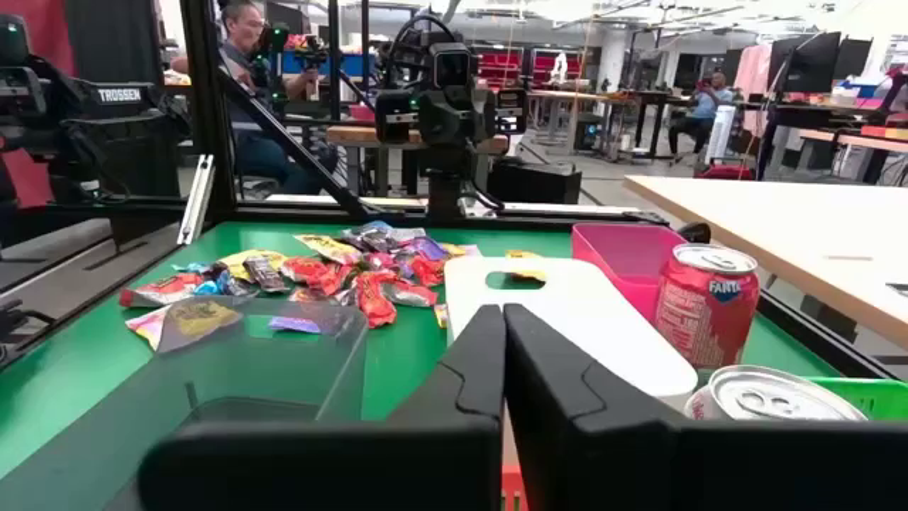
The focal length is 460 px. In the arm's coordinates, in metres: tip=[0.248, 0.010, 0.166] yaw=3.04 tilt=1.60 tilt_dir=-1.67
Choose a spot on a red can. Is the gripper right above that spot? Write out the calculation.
Red can: at (707, 283)
Where the gripper would land: below the image
Gap right in the image ≈ 0.165 m
Gap up in the image ≈ 0.189 m
Image right, in the arm's axes = (cos(yaw), sin(yaw)) = (cos(3.04), sin(3.04)) = (-0.995, 0.101)
Image up, in the arm's axes = (-sin(yaw), cos(yaw)) = (-0.101, -0.995)
Move = gap right × image right + gap up × image up = 0.165 × (-0.995, 0.101) + 0.189 × (-0.101, -0.995) = (-0.183, -0.171) m
Target = tip + move = (0.248, 0.010) + (-0.183, -0.171) = (0.065, -0.161) m
Distance to move = √((-0.183)² + (-0.171)²) = 0.250 m
Lined up (within 0.02 m)? 0.250 ≥ 0.02, so no
